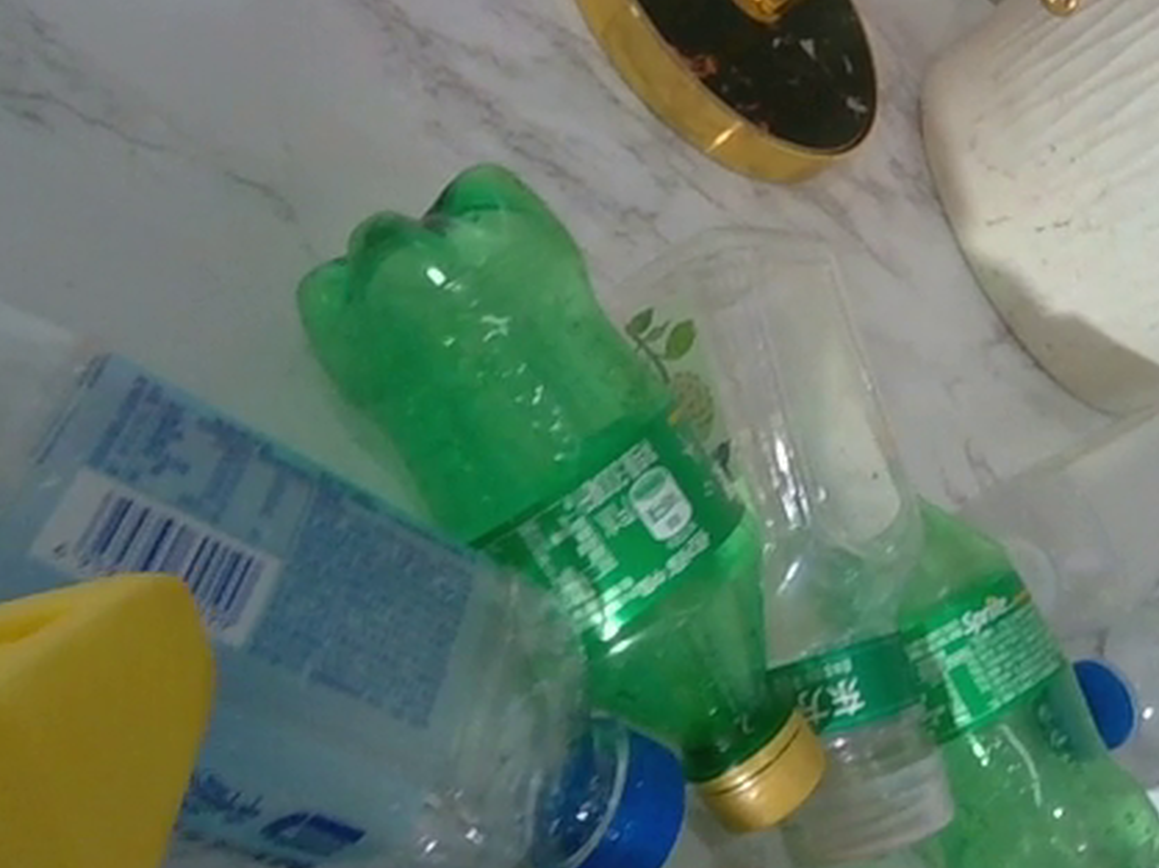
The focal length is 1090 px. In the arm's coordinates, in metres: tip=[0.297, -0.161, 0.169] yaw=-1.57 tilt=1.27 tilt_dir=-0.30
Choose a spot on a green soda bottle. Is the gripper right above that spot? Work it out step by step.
Green soda bottle: pixel (456, 325)
Going straight down, the gripper lands at: (224, 810)
Gap right in the picture ≈ 0.020 m
Gap up in the picture ≈ 0.099 m
Picture right, in the arm's axes = (cos(yaw), sin(yaw)) = (cos(-1.57), sin(-1.57)) = (0.001, -1.000)
Picture up, in the arm's axes = (-sin(yaw), cos(yaw)) = (1.000, 0.001)
Move = gap right * picture right + gap up * picture up = 0.020 * (0.001, -1.000) + 0.099 * (1.000, 0.001) = (0.099, -0.020) m
Goal = tip + move = (0.297, -0.161) + (0.099, -0.020) = (0.396, -0.181) m
Distance to move = sqrt(0.099^2 + (-0.020)^2) = 0.101 m
Lined up (within 0.02 m)? 0.101 >= 0.02, so no
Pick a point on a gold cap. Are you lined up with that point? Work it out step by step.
Gold cap: pixel (752, 797)
Going straight down, the gripper lands at: (224, 810)
Gap right in the picture ≈ 0.116 m
Gap up in the picture ≈ 0.021 m
Picture right, in the arm's axes = (cos(yaw), sin(yaw)) = (cos(-1.57), sin(-1.57)) = (0.001, -1.000)
Picture up, in the arm's axes = (-sin(yaw), cos(yaw)) = (1.000, 0.001)
Move = gap right * picture right + gap up * picture up = 0.116 * (0.001, -1.000) + 0.021 * (1.000, 0.001) = (0.021, -0.116) m
Goal = tip + move = (0.297, -0.161) + (0.021, -0.116) = (0.318, -0.277) m
Distance to move = sqrt(0.021^2 + (-0.116)^2) = 0.118 m
Lined up (within 0.02 m)? 0.118 >= 0.02, so no
